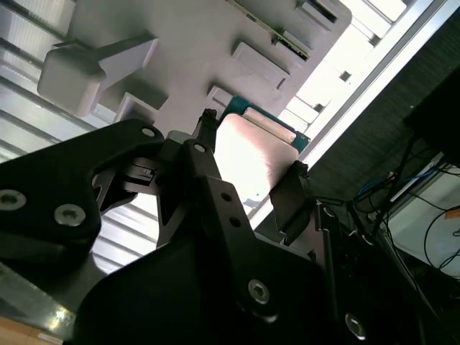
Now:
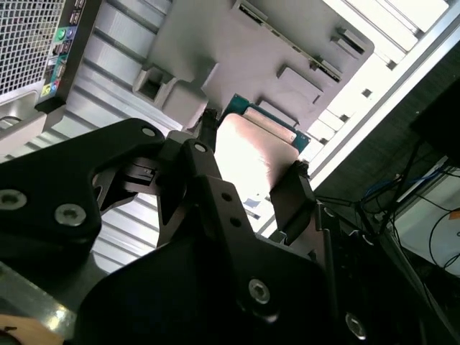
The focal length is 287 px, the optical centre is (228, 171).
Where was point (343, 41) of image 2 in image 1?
[312, 7]
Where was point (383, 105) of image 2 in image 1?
[365, 91]
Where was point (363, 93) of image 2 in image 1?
[341, 76]
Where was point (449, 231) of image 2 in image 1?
[445, 230]
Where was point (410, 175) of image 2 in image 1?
[403, 173]
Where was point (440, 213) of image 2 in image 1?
[436, 212]
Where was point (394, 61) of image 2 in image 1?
[377, 35]
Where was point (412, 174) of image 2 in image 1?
[406, 172]
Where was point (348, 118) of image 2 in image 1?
[323, 107]
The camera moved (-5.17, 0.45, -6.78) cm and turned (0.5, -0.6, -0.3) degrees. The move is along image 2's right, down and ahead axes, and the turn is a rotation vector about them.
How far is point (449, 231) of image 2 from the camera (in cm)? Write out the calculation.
In image 1: (445, 230)
Lens distortion: small
Corrected for the turn = (445, 230) rotated by (-0.5, 0.6, 0.3) degrees = (450, 234)
Disparity in y = 234 - 231 = 3 px, too small to triangulate
Depth ≈ 133.8 cm
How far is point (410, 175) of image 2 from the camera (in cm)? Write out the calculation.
In image 1: (403, 173)
Lens distortion: small
Corrected for the turn = (403, 173) rotated by (-0.5, 0.6, 0.3) degrees = (407, 176)
Disparity in x = 407 - 410 = -3 px, too small to triangulate
Depth ≈ 131.1 cm
